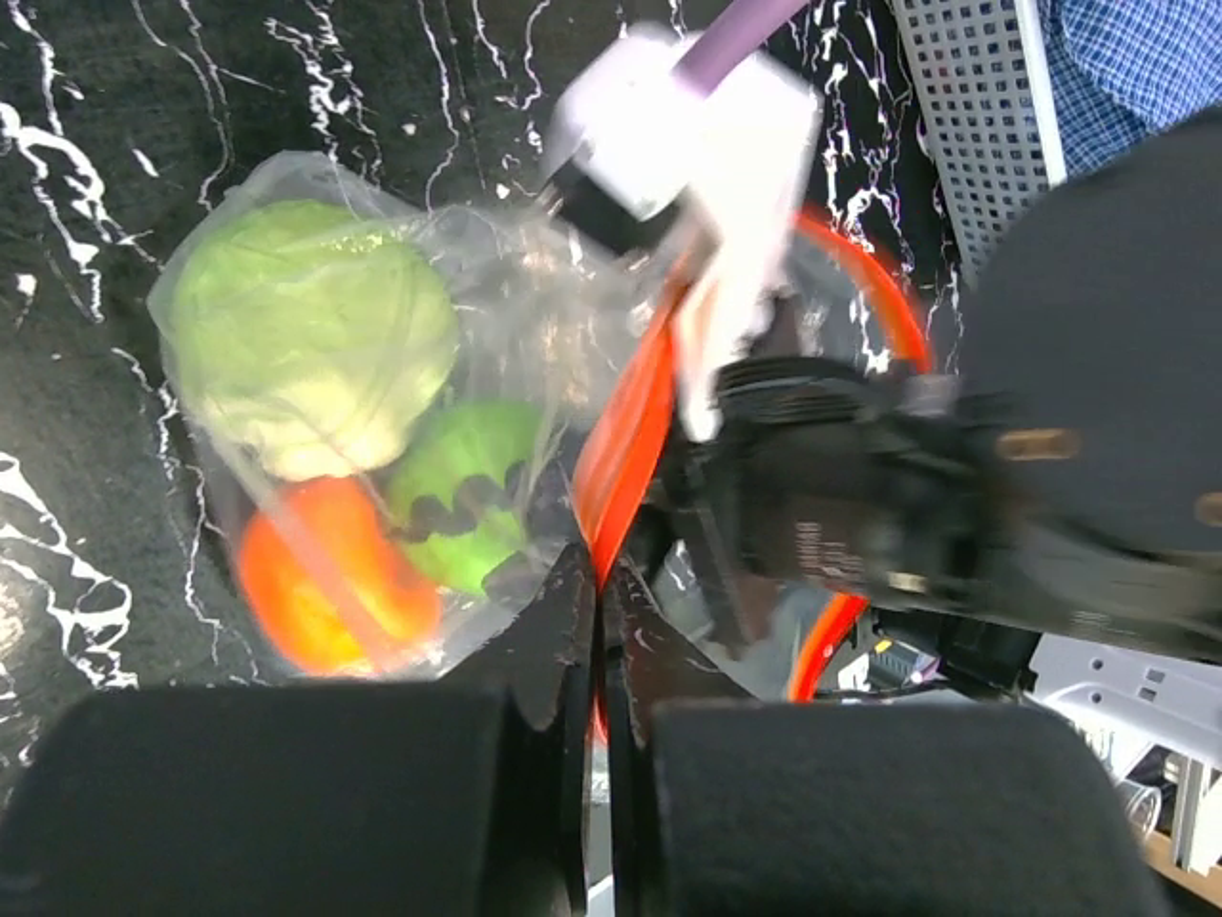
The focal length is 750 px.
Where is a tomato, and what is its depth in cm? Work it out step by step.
Location: (329, 514)
Edge pixels: (264, 632), (389, 541)
Size in pixels = sqrt((389 - 264)^2 + (632 - 541)^2) = 155 px
Physical size: about 5.9 cm
Distance = focal length * physical size / size in pixels = 750 * 5.9 / 155 = 28.5 cm
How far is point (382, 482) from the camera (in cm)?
28.2
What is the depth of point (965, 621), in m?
0.506
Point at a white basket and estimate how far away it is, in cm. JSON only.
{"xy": [974, 52], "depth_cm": 41.6}
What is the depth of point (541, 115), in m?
0.349
